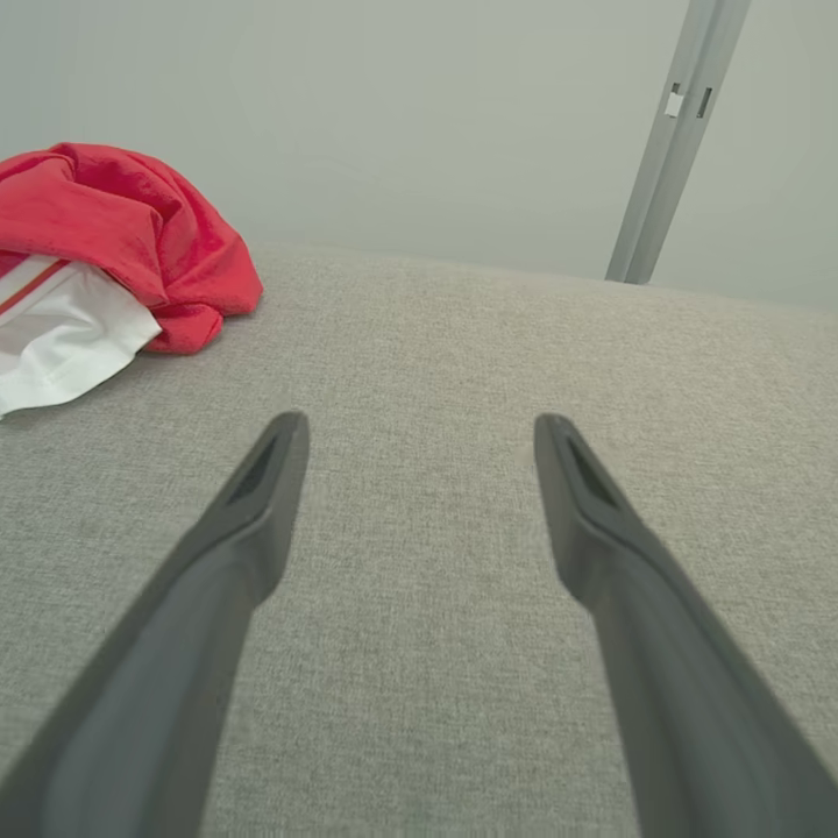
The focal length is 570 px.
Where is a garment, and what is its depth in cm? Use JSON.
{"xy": [64, 233], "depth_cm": 23.2}
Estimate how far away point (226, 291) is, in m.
0.315
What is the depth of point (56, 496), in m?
0.214
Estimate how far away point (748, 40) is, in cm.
62.8
